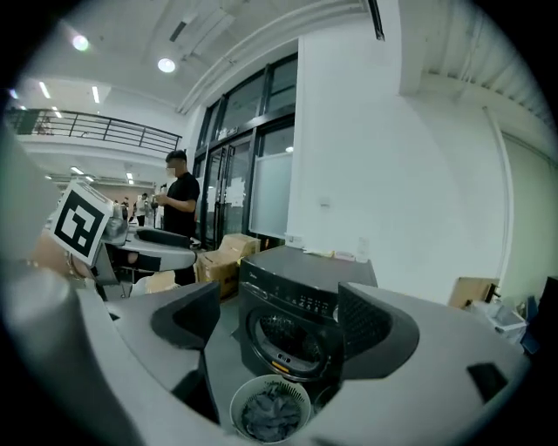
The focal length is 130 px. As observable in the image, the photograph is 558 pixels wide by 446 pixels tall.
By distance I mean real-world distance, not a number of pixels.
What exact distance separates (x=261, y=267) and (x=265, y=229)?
1465 mm

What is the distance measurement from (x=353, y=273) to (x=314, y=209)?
797mm

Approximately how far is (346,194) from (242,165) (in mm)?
1884

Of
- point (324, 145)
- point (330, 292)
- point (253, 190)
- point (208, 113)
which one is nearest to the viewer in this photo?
point (330, 292)

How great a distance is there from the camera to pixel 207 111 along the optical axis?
10.373 ft

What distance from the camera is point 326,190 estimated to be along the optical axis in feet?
3.811

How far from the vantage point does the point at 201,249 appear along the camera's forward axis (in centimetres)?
294.1

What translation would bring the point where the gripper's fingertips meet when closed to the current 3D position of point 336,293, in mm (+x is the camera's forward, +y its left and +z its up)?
(255, -188, -178)

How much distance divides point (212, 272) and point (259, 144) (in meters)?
2.087

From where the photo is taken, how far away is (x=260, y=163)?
80.51 inches

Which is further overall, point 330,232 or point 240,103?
point 240,103

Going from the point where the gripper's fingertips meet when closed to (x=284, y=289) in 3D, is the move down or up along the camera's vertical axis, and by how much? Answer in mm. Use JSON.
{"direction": "down", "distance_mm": 204}

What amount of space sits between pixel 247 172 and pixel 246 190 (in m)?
0.296

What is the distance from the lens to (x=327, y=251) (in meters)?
0.777

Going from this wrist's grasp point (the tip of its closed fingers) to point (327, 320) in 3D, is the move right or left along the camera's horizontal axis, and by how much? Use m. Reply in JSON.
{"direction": "right", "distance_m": 0.171}

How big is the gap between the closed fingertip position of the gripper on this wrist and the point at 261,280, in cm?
46.6

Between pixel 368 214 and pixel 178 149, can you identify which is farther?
pixel 178 149

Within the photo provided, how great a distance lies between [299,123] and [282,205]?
1.045 m

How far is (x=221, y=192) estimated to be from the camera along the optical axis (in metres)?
2.531

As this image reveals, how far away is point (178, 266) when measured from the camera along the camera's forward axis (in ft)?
0.467

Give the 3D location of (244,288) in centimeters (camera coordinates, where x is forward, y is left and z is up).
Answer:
(58.3, 16.3, -33.1)

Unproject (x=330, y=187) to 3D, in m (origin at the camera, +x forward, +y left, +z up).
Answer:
(1.139, -0.481, 0.300)

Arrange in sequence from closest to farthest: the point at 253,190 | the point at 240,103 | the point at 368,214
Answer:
the point at 368,214 → the point at 253,190 → the point at 240,103

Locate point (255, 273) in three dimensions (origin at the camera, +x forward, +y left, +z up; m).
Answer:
(0.545, 0.102, -0.230)

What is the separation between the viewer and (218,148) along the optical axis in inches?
105.67

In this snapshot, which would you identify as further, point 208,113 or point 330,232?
point 208,113

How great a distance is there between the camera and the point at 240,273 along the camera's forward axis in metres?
0.608
